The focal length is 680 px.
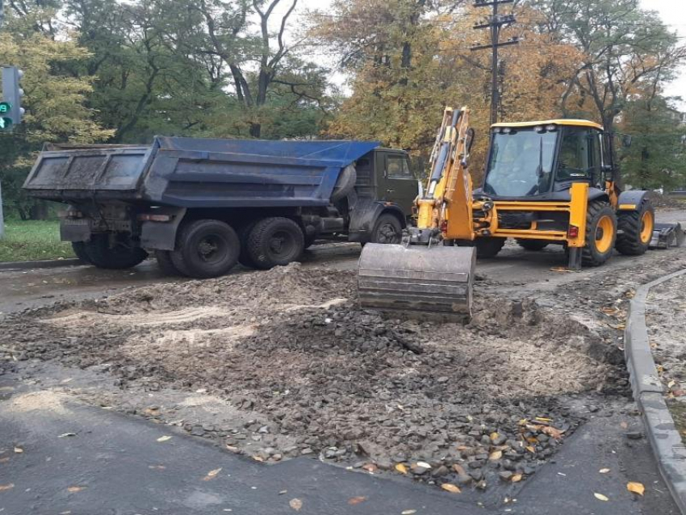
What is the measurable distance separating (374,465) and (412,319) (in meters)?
3.38

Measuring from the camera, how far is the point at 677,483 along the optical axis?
359 cm

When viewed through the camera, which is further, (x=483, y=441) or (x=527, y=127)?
(x=527, y=127)

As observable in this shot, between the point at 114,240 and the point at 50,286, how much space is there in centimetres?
192

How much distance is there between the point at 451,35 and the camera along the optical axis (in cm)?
2641

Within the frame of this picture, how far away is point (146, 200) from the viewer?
10.7 metres

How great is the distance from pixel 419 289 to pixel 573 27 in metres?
33.2

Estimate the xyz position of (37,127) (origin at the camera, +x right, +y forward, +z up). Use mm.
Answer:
(-12006, 26781, 5123)

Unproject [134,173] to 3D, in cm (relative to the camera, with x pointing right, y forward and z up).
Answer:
(-327, 1069, 132)

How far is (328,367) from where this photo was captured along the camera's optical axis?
5641mm

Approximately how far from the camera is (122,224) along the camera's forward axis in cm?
1148

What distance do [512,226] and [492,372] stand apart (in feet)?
23.2

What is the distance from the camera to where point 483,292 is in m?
9.20

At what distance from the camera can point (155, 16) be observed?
30.8 metres

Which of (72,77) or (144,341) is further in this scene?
(72,77)

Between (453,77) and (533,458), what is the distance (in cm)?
2483

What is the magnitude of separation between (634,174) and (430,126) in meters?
21.3

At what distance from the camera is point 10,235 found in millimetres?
17328

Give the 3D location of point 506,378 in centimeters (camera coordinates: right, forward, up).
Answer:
(134, 557, -99)

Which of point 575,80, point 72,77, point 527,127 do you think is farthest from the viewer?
point 575,80

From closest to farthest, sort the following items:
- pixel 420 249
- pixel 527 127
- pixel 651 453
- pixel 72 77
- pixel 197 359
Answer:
pixel 651 453 < pixel 197 359 < pixel 420 249 < pixel 527 127 < pixel 72 77

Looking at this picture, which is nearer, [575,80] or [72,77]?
[72,77]

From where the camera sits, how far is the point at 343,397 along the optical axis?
4977 mm
